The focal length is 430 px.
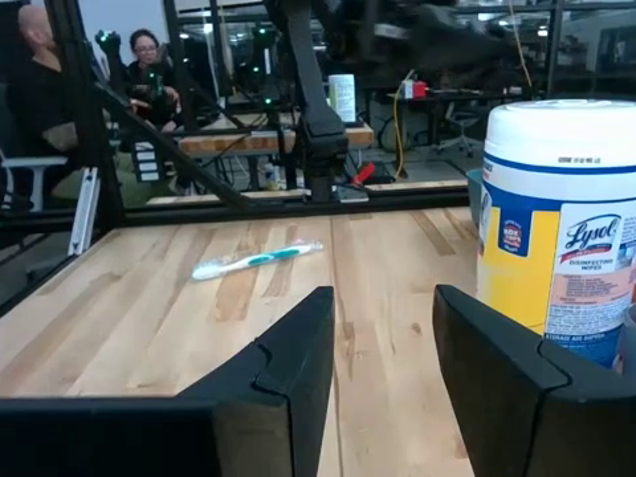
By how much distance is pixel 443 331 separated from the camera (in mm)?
95

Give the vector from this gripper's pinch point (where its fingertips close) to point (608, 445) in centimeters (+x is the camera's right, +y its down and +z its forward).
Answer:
(1.1, 0.3, -6.5)

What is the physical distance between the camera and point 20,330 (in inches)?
18.70

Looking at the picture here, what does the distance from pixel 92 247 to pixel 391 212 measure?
1.606ft

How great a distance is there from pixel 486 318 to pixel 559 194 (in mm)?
130

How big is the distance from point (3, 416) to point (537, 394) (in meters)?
0.059

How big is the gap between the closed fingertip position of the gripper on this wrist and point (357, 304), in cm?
36.8

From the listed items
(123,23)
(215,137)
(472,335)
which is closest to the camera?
(472,335)

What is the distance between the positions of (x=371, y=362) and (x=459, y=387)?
0.985ft

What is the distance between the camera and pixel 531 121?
17.8cm

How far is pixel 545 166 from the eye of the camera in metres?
0.180

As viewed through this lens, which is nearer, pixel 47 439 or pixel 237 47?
pixel 47 439

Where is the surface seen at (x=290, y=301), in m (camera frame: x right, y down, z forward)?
(-0.029, 0.071, 0.488)

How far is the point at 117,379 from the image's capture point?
1.260 ft

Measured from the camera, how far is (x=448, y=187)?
791 millimetres

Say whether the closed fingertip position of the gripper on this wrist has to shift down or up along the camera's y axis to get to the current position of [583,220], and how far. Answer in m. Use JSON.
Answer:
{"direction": "up", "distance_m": 0.027}

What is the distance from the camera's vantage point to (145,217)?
774 mm

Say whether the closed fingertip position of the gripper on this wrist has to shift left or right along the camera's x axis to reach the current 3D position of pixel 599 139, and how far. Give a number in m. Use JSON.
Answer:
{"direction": "right", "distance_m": 0.096}

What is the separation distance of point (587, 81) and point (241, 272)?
4.692 m

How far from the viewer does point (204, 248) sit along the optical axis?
0.660m

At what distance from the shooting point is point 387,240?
63.4cm

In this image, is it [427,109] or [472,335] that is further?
[427,109]

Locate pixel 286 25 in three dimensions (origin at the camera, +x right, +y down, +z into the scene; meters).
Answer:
(-0.049, -0.346, 0.708)

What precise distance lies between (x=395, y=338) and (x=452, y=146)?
4195 mm

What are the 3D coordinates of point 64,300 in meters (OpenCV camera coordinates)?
(-0.299, 0.073, 0.534)

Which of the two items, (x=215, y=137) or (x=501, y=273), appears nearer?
(x=501, y=273)

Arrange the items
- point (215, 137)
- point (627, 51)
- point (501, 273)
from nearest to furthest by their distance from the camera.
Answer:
point (501, 273)
point (215, 137)
point (627, 51)
